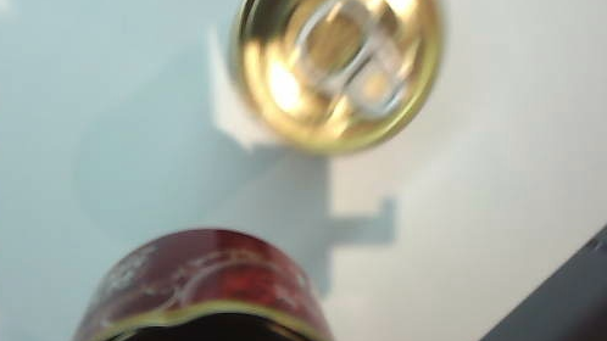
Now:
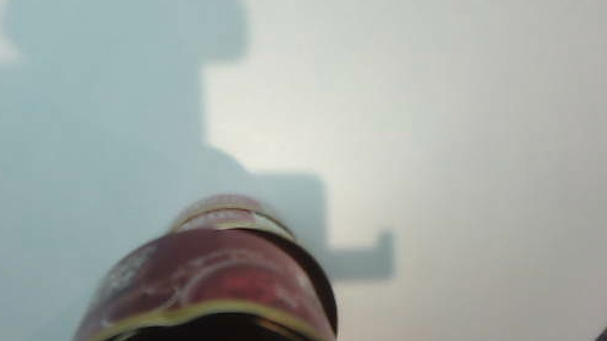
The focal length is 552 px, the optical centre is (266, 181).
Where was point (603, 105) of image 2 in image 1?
out of view
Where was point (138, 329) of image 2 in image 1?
on the gripper
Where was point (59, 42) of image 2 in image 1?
out of view
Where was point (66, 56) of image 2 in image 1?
out of view
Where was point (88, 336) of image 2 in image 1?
on the gripper
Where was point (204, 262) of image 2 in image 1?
on the gripper
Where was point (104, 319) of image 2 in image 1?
on the gripper
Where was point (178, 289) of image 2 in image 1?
on the gripper
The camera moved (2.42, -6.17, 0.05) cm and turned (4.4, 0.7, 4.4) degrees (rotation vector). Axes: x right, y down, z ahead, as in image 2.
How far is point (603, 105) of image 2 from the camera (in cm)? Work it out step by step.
Match in image 1: out of view, so can't triangulate
Depth ≈ 22.3 cm
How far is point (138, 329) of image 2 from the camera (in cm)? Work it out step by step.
Match in image 1: it moves with the camera, so can't triangulate
Depth ≈ 8.1 cm
